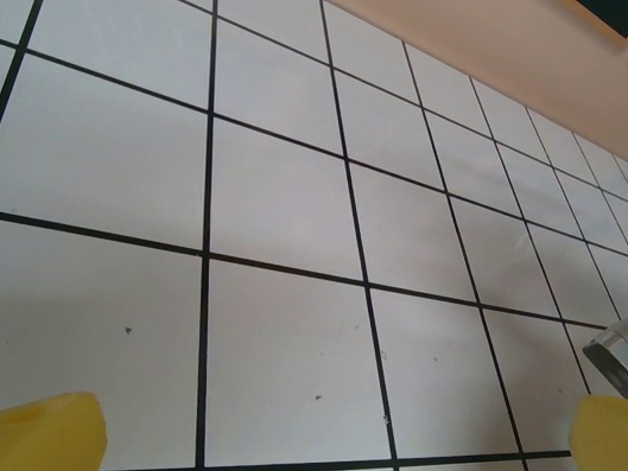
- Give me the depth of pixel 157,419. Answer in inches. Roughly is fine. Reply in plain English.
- In camera coordinates, pixel 157,419 has a depth of 7 inches.
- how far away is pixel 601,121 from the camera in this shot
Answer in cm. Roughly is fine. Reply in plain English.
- Pixel 601,121 lies at roughly 68 centimeters from the camera.
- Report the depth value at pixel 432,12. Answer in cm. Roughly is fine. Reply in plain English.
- From the viewpoint of this photo, pixel 432,12 is 51 centimeters away.
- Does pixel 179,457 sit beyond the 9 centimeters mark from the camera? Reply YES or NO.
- YES.
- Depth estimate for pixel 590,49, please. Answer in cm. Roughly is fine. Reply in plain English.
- The range from the camera to pixel 590,49 is 57 centimeters.
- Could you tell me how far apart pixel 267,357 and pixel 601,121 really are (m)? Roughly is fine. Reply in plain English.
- Between pixel 267,357 and pixel 601,121, the distance is 0.67 meters.
